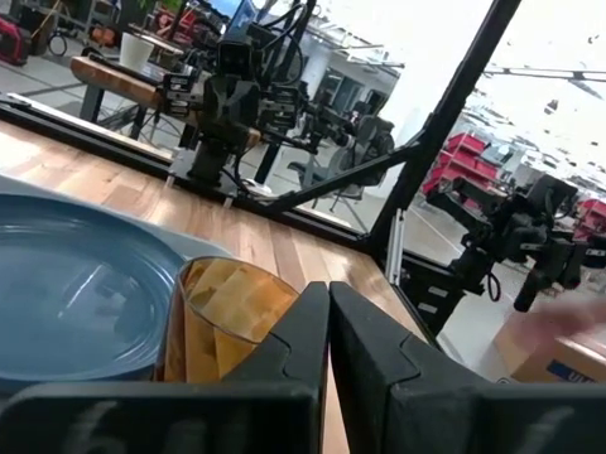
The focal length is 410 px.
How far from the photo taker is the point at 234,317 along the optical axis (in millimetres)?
254

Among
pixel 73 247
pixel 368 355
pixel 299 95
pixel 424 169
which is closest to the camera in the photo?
pixel 368 355

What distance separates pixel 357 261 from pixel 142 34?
1.641 meters

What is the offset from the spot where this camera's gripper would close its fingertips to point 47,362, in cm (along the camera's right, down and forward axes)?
(-18.8, 7.6, 17.1)

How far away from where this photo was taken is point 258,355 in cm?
6.5

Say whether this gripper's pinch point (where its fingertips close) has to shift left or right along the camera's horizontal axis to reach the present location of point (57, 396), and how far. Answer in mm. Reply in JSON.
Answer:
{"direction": "left", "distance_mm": 28}

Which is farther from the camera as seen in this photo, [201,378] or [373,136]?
[373,136]

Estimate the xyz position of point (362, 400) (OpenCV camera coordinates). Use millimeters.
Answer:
(11, 32, 74)

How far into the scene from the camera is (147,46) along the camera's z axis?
1.835 metres

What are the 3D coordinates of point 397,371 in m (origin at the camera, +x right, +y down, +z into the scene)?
(0.014, 0.022, 0.062)

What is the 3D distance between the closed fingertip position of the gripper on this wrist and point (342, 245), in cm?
72.1

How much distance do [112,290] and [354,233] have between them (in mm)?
558

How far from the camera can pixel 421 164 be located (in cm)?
78.4

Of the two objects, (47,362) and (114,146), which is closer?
(47,362)

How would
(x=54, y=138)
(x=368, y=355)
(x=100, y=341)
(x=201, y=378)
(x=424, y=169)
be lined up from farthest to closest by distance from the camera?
(x=424, y=169), (x=54, y=138), (x=100, y=341), (x=201, y=378), (x=368, y=355)

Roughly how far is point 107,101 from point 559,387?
211.7 cm

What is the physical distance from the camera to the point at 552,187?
81.8cm

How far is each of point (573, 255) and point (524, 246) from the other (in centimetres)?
8.4

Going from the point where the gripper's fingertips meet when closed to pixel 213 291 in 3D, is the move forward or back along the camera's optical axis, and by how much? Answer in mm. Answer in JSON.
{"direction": "forward", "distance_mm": 152}

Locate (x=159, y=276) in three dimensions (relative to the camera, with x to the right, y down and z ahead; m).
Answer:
(-0.157, 0.055, 0.443)

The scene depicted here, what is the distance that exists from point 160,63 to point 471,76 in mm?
1624

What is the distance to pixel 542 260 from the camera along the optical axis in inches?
31.53

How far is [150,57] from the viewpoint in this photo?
189.0cm

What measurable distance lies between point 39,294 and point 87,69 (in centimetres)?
154.4

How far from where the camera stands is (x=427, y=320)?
910mm

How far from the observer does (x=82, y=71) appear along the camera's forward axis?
5.186ft
